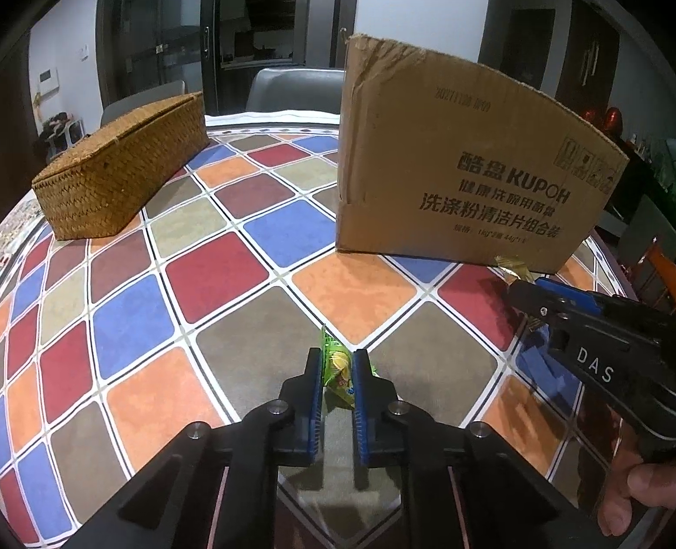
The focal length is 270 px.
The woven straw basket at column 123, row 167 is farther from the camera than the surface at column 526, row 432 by 78 millimeters.
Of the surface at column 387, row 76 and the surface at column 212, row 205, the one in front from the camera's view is the surface at column 387, row 76.
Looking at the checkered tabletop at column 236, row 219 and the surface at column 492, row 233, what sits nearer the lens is the surface at column 492, row 233.
